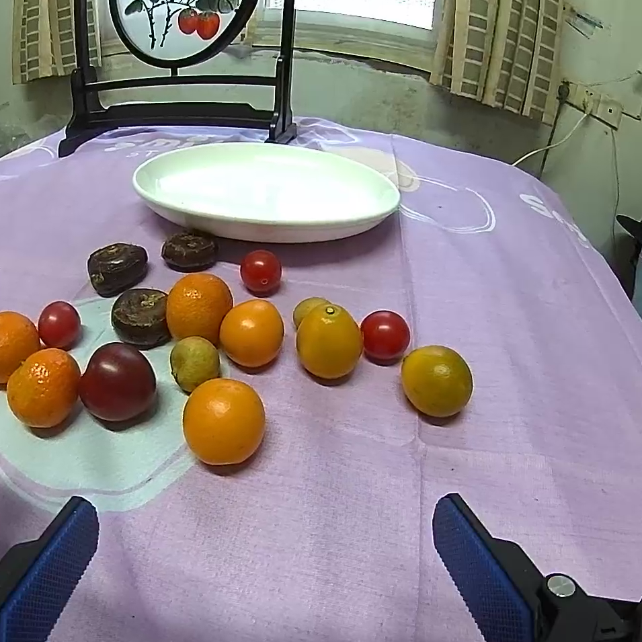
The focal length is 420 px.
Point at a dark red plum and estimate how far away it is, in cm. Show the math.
Location: (117, 382)
Endpoints: (98, 347), (135, 421)
Apparent size = sqrt((135 - 98)**2 + (421 - 347)**2) = 83 px
True size ~ 4.1 cm
Distance from the camera = focal length * true size / apparent size = 420 * 4.1 / 83 = 20.7 cm
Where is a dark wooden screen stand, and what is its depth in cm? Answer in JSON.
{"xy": [185, 106], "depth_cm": 53.2}
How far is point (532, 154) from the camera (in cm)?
86.2
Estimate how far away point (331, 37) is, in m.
0.835
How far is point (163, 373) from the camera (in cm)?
23.3
